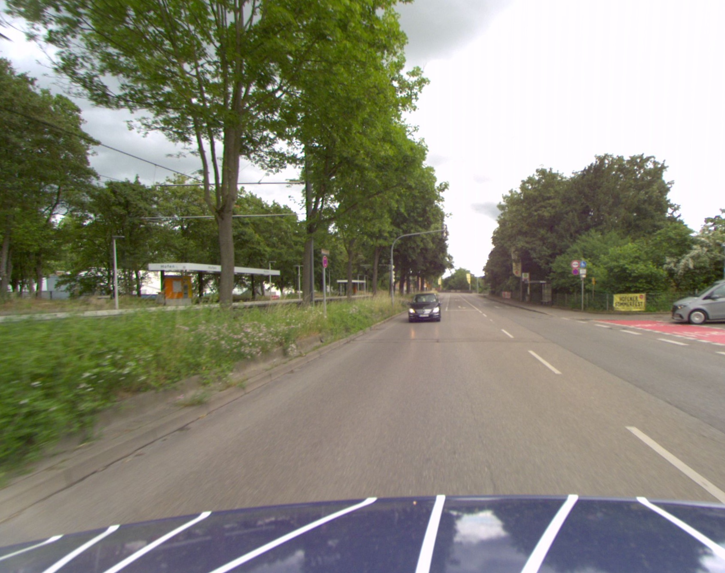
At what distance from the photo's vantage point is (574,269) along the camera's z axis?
2466cm

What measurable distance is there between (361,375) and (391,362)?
5.01 ft

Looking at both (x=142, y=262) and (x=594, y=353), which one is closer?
(x=594, y=353)

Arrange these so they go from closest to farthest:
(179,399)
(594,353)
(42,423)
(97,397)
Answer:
(42,423) < (97,397) < (179,399) < (594,353)

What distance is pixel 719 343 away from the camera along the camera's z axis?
10.6 metres

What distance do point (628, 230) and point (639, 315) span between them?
16161mm

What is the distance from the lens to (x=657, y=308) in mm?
19460

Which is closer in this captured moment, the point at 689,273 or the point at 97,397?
the point at 97,397

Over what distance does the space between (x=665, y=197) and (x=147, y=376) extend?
42.2 metres

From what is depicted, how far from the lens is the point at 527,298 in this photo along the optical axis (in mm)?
46088

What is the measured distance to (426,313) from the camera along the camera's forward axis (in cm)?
2082

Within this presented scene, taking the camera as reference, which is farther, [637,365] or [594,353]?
[594,353]

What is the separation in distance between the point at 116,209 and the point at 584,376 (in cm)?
2982

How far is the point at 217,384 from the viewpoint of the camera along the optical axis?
7.00 m

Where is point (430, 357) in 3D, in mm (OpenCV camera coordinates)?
(1939, 1916, 10346)

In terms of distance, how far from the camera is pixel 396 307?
29432mm

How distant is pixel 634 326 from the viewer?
52.9ft

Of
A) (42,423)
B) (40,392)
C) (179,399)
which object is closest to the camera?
(42,423)

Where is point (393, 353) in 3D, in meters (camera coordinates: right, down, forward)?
(1.02, 1.96, 11.39)

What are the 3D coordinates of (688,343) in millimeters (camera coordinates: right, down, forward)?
(10803, 1859, 10968)

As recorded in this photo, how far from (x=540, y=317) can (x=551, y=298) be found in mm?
13309

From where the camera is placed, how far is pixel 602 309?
75.3ft

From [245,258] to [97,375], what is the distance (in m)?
39.5
